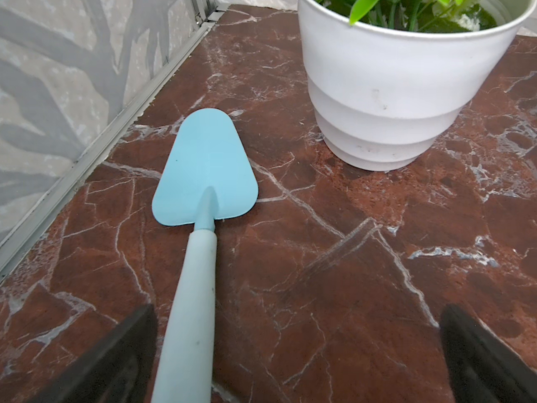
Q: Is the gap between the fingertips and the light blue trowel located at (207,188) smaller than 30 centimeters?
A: yes
